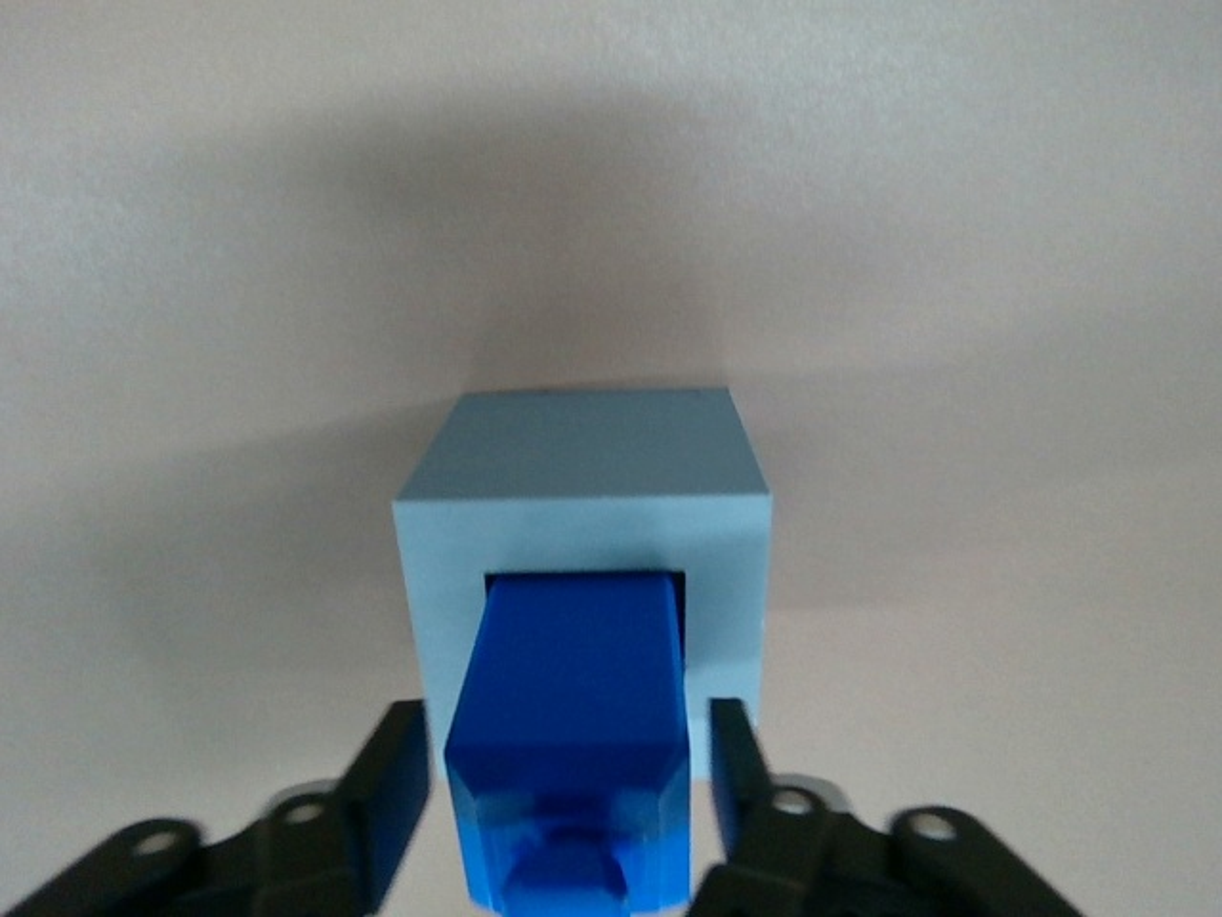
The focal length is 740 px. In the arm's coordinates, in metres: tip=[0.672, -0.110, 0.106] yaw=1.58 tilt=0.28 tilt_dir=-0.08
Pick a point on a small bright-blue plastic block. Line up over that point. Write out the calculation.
Small bright-blue plastic block: pixel (566, 749)
Spot straight below the gripper: (573, 712)
Error right in the image ≈ 0.001 m
Error up in the image ≈ 0.012 m, ignoring height (the point only appears below the landing spot because of the viewpoint)
Image right, in the arm's axes = (cos(yaw), sin(yaw)) = (cos(1.58), sin(1.58)) = (-0.009, 1.000)
Image up, in the arm's axes = (-sin(yaw), cos(yaw)) = (-1.000, -0.009)
Move = error right × image right + error up × image up = 0.001 × (-0.009, 1.000) + 0.012 × (-1.000, -0.009) = (-0.012, 0.001) m
Goal = tip + move = (0.672, -0.110) + (-0.012, 0.001) = (0.660, -0.109) m
Distance to move = √((-0.012)² + 0.001²) = 0.012 m
Lined up to begin with (within 0.02 m)? 0.012 < 0.02, so yes
